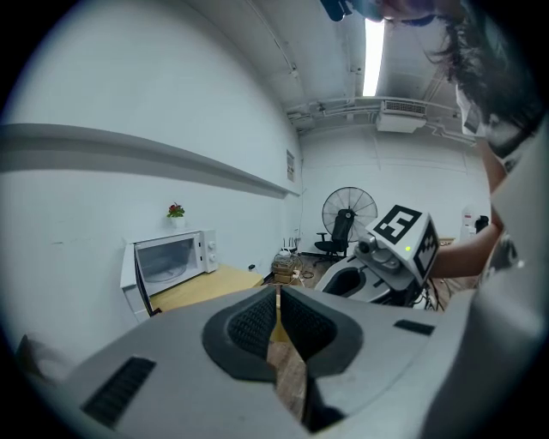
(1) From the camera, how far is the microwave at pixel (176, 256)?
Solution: about 690 millimeters
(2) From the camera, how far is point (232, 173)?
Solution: about 1254 millimeters
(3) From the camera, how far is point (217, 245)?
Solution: about 1104 millimeters
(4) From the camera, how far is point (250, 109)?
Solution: about 1238 millimeters
